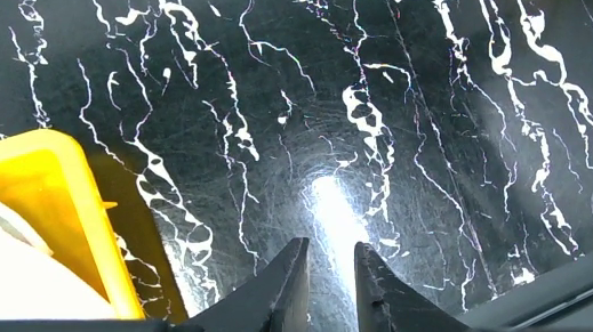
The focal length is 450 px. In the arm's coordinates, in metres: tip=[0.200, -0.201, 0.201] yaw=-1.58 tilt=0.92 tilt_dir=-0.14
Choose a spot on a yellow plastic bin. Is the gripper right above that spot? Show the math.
Yellow plastic bin: pixel (34, 170)
Going straight down, the gripper lands at: (289, 230)
Error right in the picture ≈ -0.169 m
Error up in the picture ≈ 0.038 m
Picture right, in the arm's axes = (cos(yaw), sin(yaw)) = (cos(-1.58), sin(-1.58)) = (-0.009, -1.000)
Picture up, in the arm's axes = (-sin(yaw), cos(yaw)) = (1.000, -0.009)
Move = error right · picture right + error up · picture up = -0.169 · (-0.009, -1.000) + 0.038 · (1.000, -0.009) = (0.040, 0.169) m
Target = tip + move = (0.200, -0.201) + (0.040, 0.169) = (0.240, -0.032) m
Length of the move = √(0.040² + 0.169²) = 0.174 m
Lined up (within 0.02 m)? 0.174 ≥ 0.02, so no
